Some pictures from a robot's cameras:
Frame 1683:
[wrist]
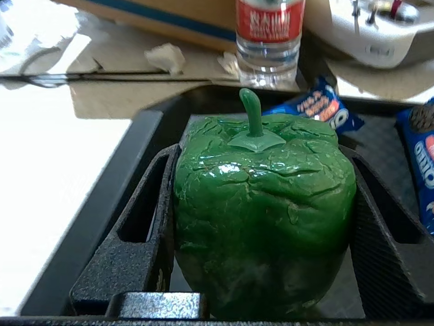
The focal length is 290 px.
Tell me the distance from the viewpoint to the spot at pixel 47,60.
It's roughly 41.2 cm from the lens.

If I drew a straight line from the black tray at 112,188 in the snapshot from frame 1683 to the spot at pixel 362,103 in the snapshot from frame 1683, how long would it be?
My estimate is 25.2 cm.

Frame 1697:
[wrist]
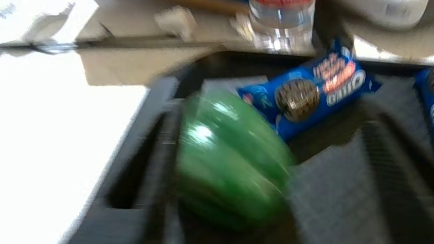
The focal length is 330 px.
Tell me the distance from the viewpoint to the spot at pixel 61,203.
Its depth is about 27.3 cm.

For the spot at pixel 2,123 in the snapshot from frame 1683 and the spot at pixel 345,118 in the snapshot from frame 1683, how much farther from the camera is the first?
by 9.0 cm

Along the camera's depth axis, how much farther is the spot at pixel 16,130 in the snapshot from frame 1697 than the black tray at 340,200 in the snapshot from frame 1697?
Just about 9.8 cm.

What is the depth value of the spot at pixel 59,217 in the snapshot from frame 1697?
I'd say 26.5 cm.

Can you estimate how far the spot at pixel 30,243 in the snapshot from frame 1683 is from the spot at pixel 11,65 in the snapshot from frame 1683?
29.3 cm or so.

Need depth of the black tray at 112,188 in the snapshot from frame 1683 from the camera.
Around 22.4 cm.

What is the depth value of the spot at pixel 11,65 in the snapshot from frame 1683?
That's 41.1 cm.

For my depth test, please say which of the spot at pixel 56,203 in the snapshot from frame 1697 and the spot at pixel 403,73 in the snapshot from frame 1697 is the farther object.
Looks like the spot at pixel 403,73 in the snapshot from frame 1697.

